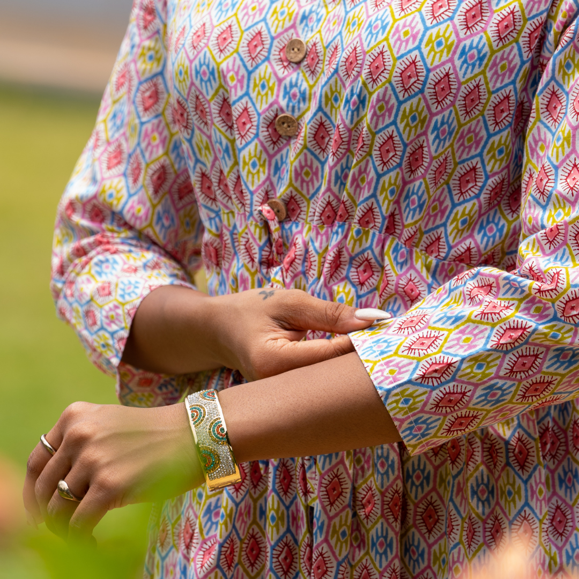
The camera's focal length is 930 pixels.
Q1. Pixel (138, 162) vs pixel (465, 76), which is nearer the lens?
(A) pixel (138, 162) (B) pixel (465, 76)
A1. B

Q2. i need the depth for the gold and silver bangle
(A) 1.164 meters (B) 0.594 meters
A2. B

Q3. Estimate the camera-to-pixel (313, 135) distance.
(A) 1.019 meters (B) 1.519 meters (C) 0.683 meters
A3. C

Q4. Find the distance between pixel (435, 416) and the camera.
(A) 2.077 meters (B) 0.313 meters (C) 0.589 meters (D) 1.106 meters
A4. C

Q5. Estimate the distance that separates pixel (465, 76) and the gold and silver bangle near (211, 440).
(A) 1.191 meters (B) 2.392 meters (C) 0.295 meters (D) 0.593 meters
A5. C

